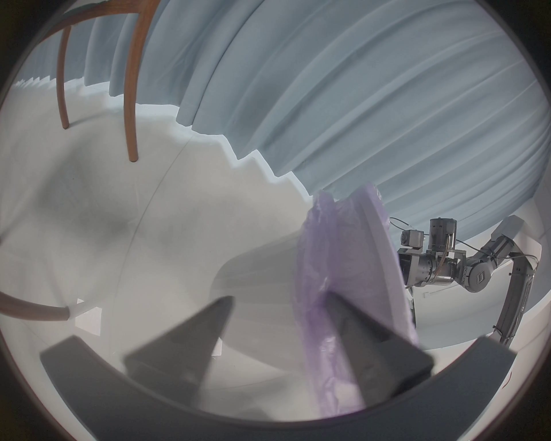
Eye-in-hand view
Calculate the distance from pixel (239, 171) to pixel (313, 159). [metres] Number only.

0.335

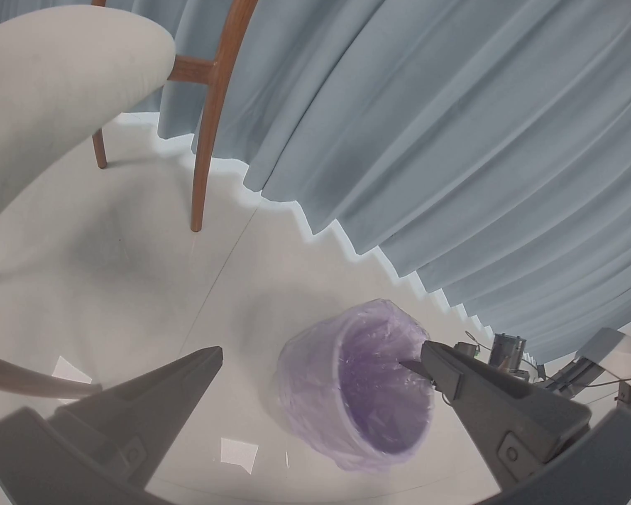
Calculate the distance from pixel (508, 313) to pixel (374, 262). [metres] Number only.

0.884

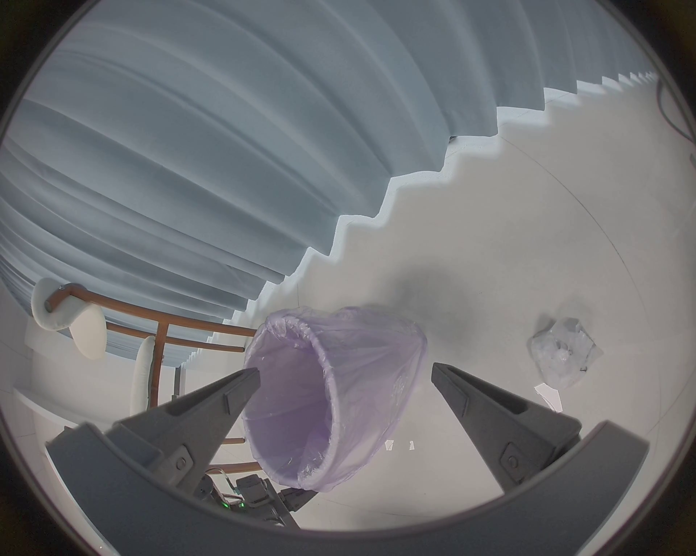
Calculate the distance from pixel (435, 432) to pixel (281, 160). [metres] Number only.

0.664

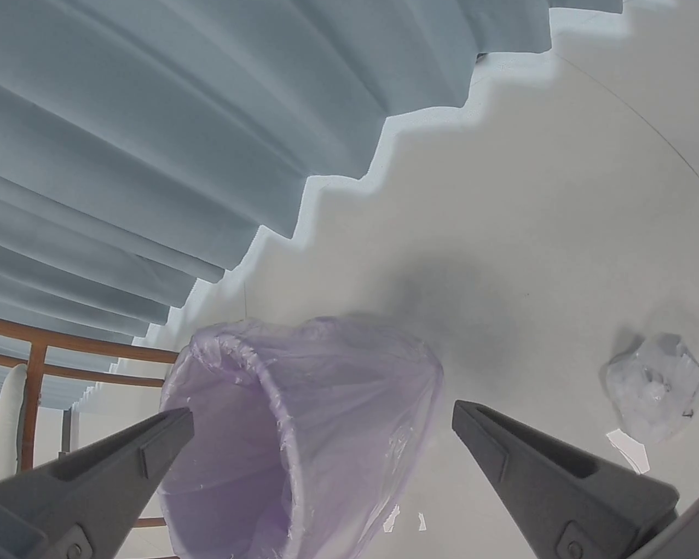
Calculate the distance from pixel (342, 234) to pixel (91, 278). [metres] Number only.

0.613

